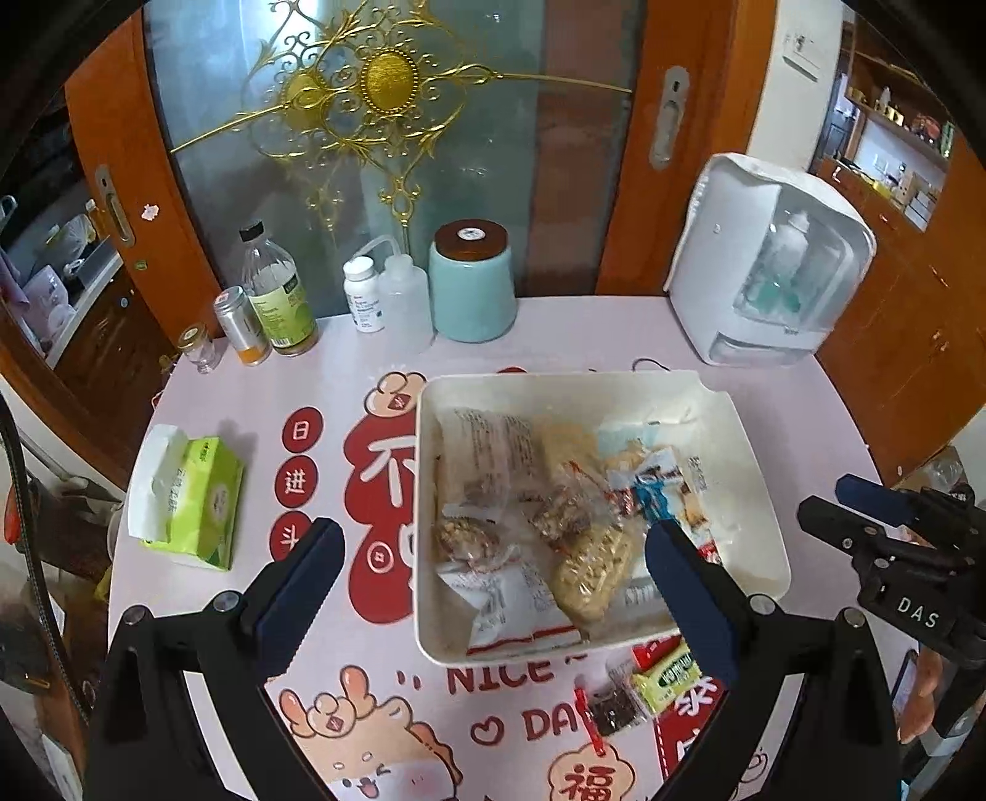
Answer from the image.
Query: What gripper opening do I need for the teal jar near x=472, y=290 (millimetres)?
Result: About 100 millimetres.
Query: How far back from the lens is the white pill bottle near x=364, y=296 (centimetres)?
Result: Looks like 44.7 centimetres.
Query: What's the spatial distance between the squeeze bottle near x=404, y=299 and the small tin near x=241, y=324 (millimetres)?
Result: I'd say 229 millimetres.
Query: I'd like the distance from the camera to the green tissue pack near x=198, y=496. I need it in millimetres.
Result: The camera is 286 millimetres from the green tissue pack near x=198, y=496.
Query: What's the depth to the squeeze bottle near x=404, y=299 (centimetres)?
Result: Approximately 41.7 centimetres.
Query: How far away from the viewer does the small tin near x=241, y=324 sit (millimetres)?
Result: About 411 millimetres.
